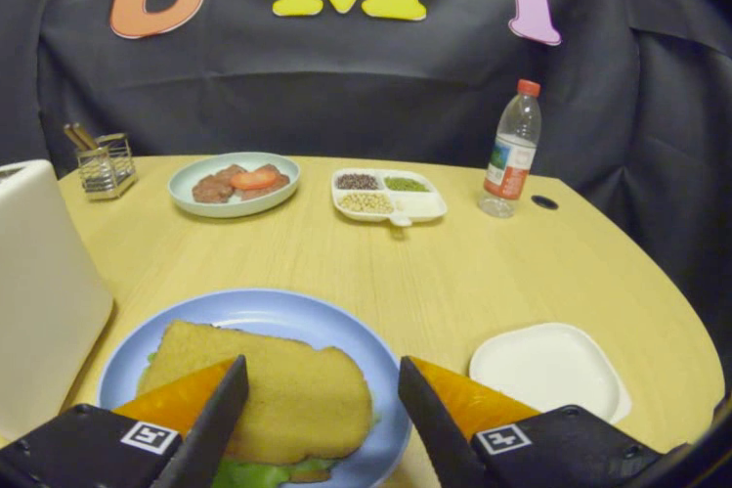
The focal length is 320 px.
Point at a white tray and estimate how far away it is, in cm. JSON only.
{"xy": [420, 206], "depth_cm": 42.5}
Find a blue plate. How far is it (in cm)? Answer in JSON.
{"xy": [277, 314], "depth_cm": 23.8}
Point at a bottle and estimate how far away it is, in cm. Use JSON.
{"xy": [520, 118], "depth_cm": 35.3}
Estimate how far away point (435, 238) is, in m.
0.383
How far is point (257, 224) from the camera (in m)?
0.395
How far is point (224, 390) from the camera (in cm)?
10.5
